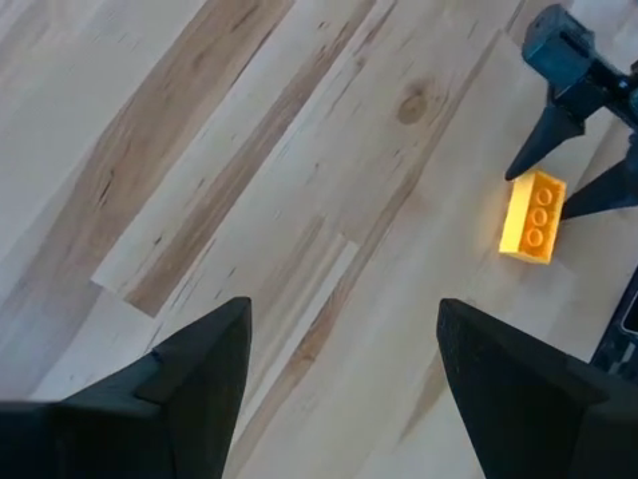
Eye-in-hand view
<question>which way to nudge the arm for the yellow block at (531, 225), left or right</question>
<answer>Right.</answer>
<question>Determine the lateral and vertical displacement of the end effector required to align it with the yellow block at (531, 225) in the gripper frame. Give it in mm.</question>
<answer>151 mm to the right, then 40 mm down.</answer>
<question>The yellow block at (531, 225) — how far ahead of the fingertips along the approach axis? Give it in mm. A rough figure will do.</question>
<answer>210 mm.</answer>
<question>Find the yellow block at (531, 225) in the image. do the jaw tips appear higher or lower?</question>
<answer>Lower.</answer>
